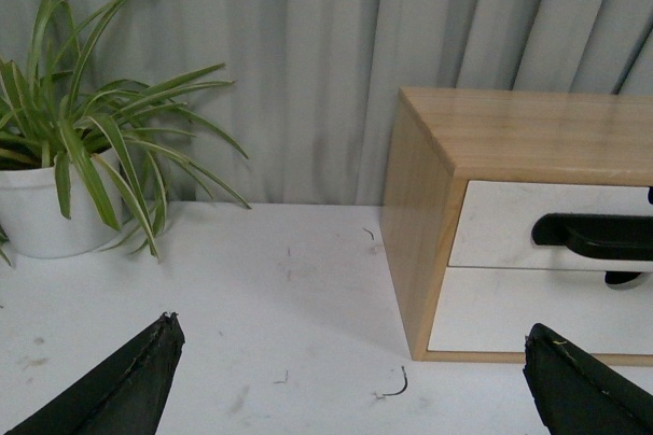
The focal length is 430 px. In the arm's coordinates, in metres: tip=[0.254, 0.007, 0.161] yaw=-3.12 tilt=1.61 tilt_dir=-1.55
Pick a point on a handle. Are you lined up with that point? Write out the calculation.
Handle: pixel (599, 235)
Where the gripper would land if lowered straight down: below the image
Offset right in the image ≈ 0.218 m
Offset up in the image ≈ 0.204 m
Image right, in the arm's axes = (cos(yaw), sin(yaw)) = (cos(-3.12), sin(-3.12)) = (-1.000, -0.022)
Image up, in the arm's axes = (-sin(yaw), cos(yaw)) = (0.022, -1.000)
Move = offset right · image right + offset up · image up = 0.218 · (-1.000, -0.022) + 0.204 · (0.022, -1.000) = (-0.214, -0.209) m
Goal = tip + move = (0.254, 0.007) + (-0.214, -0.209) = (0.040, -0.202) m
Length of the move = √((-0.214)² + (-0.209)²) = 0.299 m
Lined up (within 0.02 m)? 0.299 ≥ 0.02, so no
